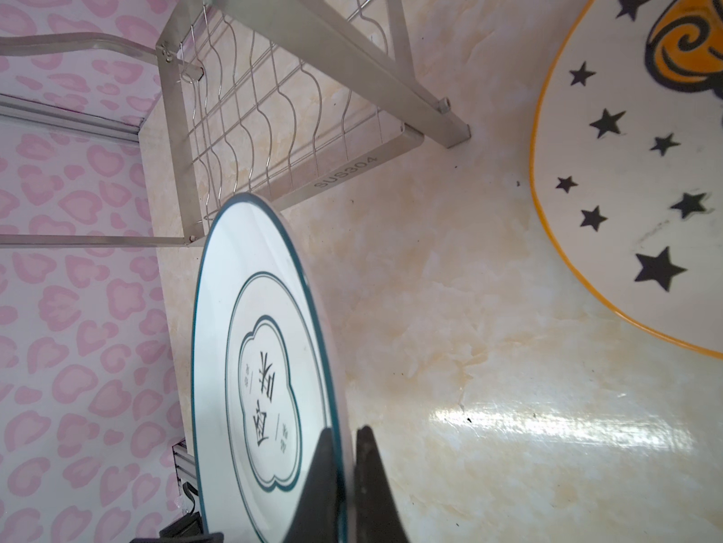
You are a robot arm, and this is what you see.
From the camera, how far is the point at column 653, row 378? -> approx. 19.5 centimetres
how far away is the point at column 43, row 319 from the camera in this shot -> approx. 57.2 centimetres
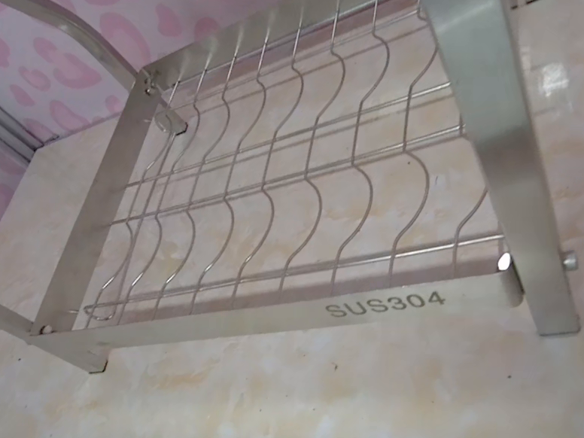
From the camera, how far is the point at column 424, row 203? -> approx. 34.6 centimetres
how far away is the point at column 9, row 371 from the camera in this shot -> approx. 53.7 centimetres
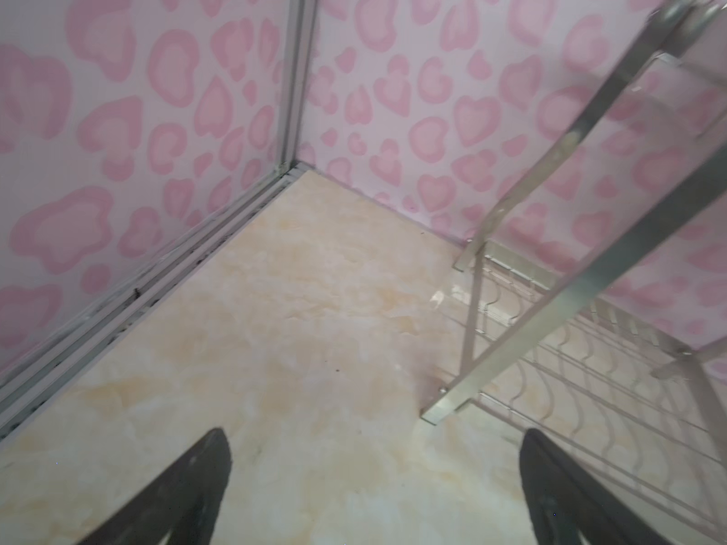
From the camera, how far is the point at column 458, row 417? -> approx. 35.5 centimetres
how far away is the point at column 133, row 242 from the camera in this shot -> approx. 37.9 centimetres
